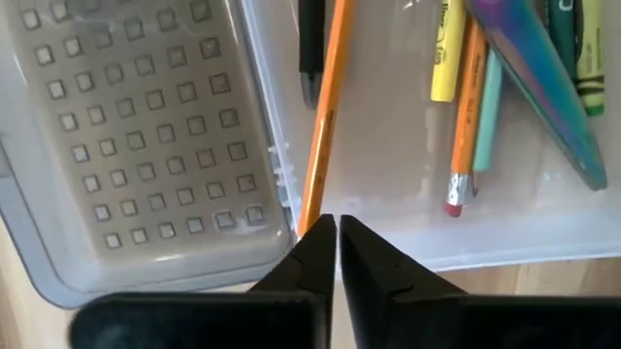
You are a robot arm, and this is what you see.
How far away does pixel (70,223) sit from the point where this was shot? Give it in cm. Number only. 19.2
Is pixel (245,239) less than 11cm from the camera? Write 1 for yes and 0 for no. 0
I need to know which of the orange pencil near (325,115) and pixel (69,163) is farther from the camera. pixel (69,163)
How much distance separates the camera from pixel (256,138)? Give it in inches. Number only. 6.1
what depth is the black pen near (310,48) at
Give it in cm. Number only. 13.5
